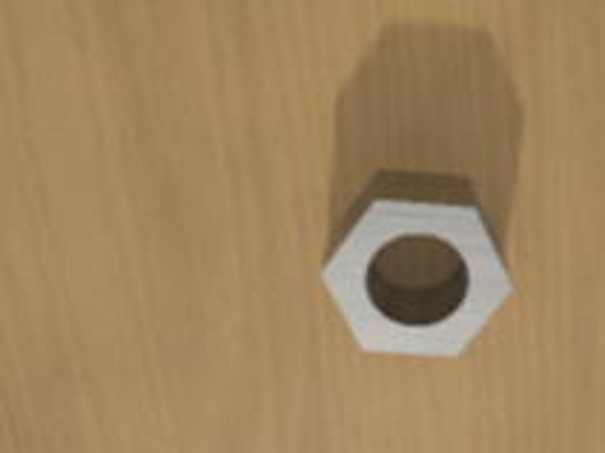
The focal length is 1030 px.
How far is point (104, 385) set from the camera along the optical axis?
23.2cm

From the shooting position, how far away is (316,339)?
0.733 feet

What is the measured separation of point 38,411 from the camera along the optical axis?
236 mm

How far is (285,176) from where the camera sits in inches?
8.23

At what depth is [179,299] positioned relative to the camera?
222mm

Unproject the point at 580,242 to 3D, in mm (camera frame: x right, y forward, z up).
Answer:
(58, 209, -3)

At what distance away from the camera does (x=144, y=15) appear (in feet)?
0.652

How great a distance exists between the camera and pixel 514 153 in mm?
202

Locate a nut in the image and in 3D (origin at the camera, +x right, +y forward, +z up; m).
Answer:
(411, 308), at (0.022, 0.208, -0.017)

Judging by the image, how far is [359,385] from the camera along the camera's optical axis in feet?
0.744
